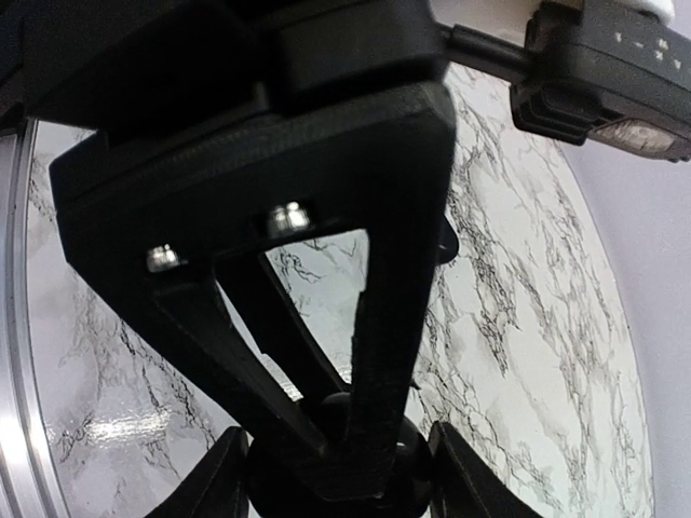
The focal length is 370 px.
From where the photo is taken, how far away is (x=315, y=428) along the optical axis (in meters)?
0.073

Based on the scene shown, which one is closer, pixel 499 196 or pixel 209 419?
pixel 209 419

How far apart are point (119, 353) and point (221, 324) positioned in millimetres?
198

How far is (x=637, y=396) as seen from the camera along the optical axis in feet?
1.375

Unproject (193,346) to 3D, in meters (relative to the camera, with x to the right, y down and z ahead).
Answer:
(-0.025, 0.016, 0.060)

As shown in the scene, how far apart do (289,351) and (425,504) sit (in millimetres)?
54

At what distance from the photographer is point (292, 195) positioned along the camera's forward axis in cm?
4.7

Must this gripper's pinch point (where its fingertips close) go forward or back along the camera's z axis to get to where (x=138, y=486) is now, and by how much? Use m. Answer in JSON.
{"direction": "forward", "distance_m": 0.094}

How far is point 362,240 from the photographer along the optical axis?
316 mm

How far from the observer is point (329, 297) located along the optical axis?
0.941 feet

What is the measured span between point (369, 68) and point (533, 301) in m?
0.410

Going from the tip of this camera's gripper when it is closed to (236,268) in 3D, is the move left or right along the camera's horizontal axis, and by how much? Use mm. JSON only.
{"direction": "left", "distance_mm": 26}

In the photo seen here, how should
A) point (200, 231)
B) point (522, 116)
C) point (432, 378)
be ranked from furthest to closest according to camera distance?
1. point (432, 378)
2. point (522, 116)
3. point (200, 231)

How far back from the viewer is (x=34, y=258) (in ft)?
0.680

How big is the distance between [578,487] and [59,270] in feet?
1.847

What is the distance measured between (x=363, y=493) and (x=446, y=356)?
0.828ft

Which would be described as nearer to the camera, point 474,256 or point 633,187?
point 474,256

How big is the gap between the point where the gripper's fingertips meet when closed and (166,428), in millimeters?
173

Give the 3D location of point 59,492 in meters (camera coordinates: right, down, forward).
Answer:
(-0.184, 0.157, 0.164)

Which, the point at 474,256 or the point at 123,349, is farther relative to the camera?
the point at 474,256

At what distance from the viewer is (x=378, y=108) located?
41 mm

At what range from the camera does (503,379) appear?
12.79 inches

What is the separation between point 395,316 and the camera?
56 mm

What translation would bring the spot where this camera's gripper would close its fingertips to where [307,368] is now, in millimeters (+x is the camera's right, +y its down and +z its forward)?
(-9, -23, 1)

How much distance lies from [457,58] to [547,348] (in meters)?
0.391

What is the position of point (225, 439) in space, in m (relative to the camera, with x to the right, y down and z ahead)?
(-0.028, 0.045, 0.082)

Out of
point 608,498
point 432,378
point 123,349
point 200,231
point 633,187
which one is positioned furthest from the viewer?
point 633,187
